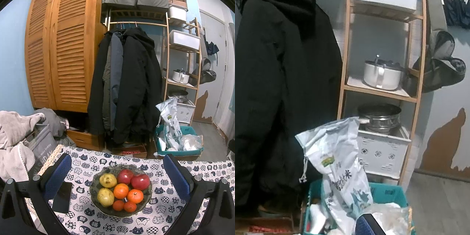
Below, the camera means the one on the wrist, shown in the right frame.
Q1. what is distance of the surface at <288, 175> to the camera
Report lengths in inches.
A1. 27.3 in

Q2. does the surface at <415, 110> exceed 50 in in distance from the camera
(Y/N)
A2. N

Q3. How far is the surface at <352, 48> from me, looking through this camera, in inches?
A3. 41.8 in

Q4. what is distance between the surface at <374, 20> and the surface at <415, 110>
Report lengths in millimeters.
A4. 485 mm

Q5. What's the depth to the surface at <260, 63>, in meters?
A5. 0.590 m

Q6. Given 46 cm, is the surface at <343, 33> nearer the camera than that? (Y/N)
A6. N

